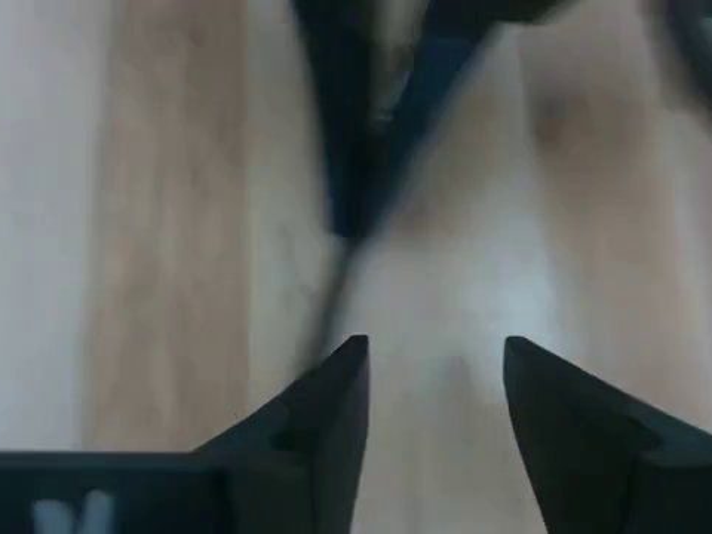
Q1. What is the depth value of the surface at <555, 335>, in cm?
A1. 13.1 cm.

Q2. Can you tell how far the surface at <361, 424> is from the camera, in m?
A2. 0.090 m.

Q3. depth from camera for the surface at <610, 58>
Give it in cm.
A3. 14.8 cm.

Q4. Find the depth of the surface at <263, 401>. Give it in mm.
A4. 132 mm.

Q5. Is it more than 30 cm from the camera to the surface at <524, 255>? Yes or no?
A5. No.

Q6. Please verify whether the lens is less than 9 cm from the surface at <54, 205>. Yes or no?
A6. No.

